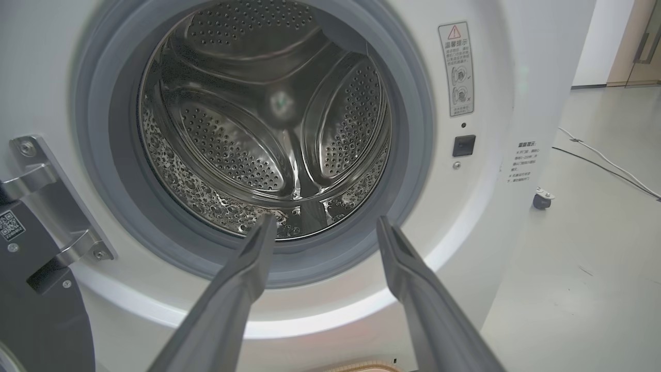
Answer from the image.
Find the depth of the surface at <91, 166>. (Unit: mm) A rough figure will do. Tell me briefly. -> Somewhere near 220 mm.
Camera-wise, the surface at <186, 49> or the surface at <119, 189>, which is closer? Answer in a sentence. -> The surface at <119, 189> is closer to the camera.
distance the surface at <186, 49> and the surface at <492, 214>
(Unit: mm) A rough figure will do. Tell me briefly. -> Best guess: 594 mm.
